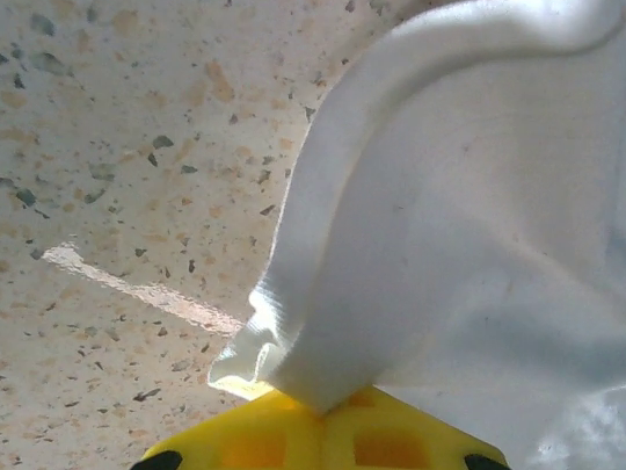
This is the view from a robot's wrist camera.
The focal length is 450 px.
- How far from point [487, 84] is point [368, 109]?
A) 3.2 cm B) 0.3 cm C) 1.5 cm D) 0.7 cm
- A
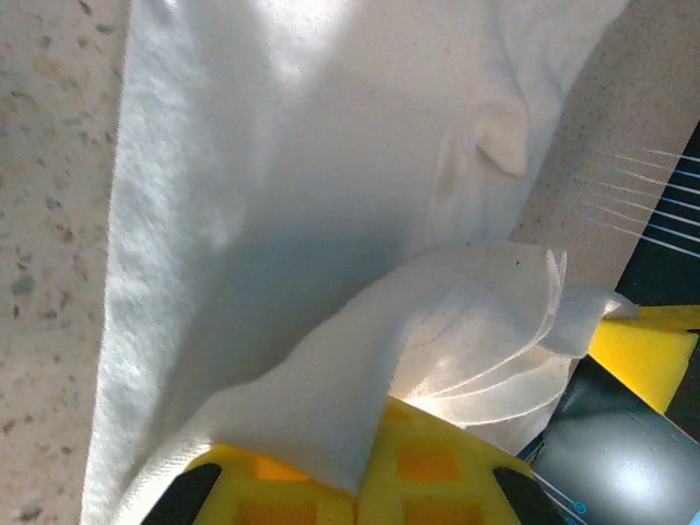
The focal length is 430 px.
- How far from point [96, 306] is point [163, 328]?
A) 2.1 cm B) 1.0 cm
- A
